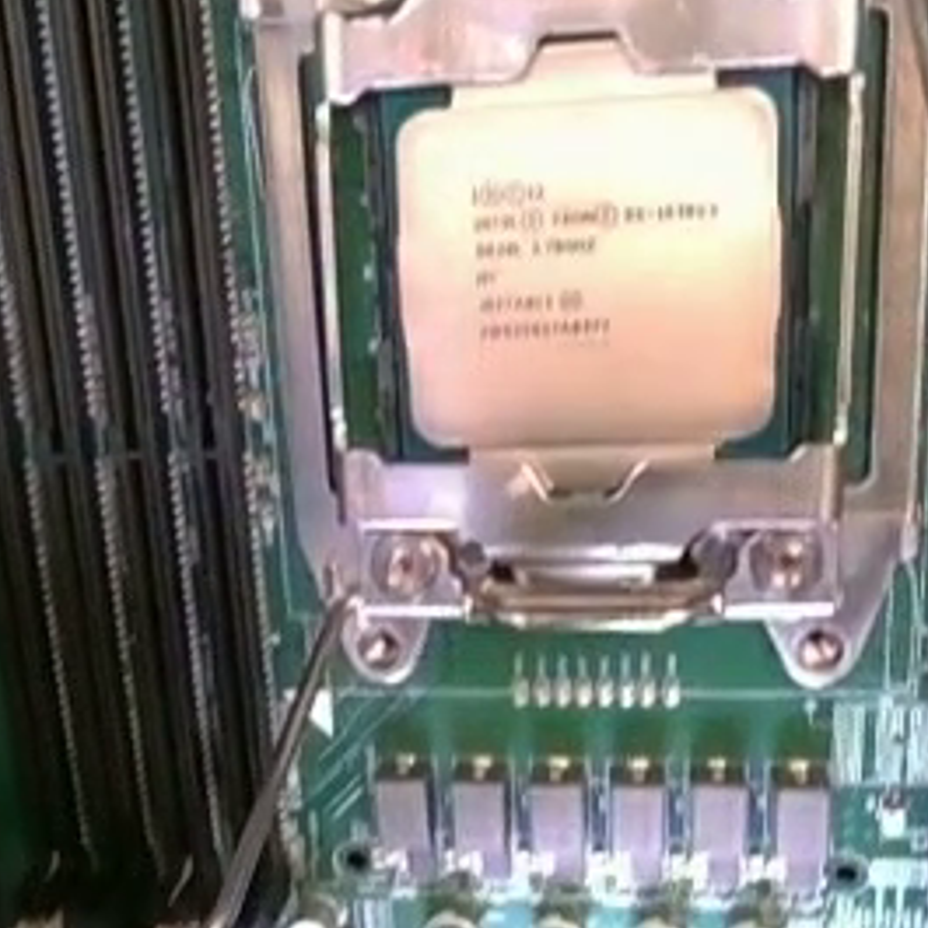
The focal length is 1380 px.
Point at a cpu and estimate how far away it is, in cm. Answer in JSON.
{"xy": [593, 264], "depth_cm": 15.6}
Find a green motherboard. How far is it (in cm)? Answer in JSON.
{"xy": [667, 842], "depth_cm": 18.1}
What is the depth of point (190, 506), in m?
0.18
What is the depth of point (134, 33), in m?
0.16
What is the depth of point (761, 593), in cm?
16.7
